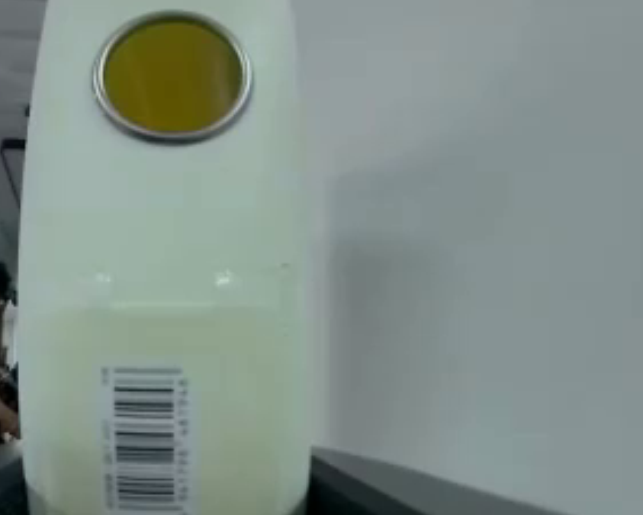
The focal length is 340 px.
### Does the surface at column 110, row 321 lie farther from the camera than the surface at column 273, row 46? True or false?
false

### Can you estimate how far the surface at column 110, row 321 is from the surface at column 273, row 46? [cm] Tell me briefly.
~7.3 centimetres

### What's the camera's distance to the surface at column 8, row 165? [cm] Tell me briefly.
About 152.9 centimetres from the camera.

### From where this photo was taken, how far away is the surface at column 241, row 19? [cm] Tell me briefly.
Depth: 7.6 centimetres.

